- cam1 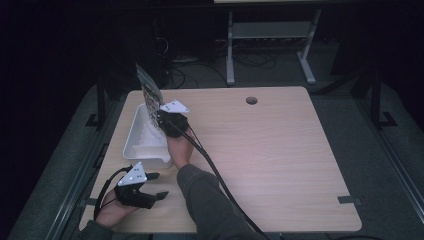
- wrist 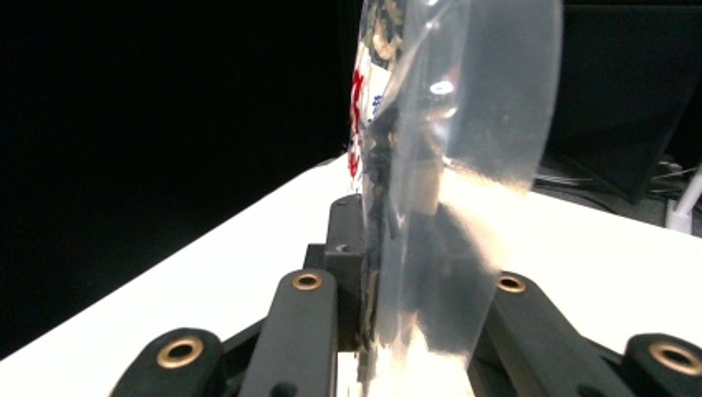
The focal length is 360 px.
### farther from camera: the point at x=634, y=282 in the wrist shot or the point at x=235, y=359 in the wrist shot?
point at x=634, y=282 in the wrist shot

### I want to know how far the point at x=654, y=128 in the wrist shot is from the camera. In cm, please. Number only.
106.7

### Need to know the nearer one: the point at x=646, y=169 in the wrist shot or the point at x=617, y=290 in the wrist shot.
point at x=617, y=290 in the wrist shot

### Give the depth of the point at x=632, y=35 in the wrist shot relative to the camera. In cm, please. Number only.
108.1

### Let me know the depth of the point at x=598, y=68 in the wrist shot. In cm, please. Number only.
120.9

